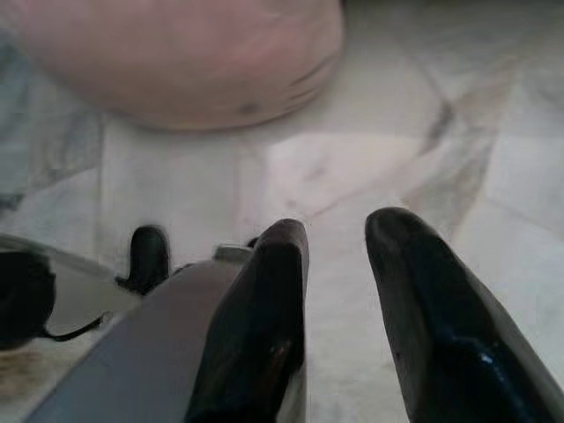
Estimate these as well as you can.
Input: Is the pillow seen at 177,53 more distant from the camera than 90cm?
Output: no
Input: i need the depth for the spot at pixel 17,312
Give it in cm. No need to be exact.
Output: It's roughly 31cm from the lens.
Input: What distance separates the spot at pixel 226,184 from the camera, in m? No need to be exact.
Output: Around 0.64m.
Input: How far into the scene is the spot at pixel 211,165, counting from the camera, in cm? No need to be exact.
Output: Looks like 64cm.
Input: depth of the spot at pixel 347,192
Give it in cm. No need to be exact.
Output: About 62cm.
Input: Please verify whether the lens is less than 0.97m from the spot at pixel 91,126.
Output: yes
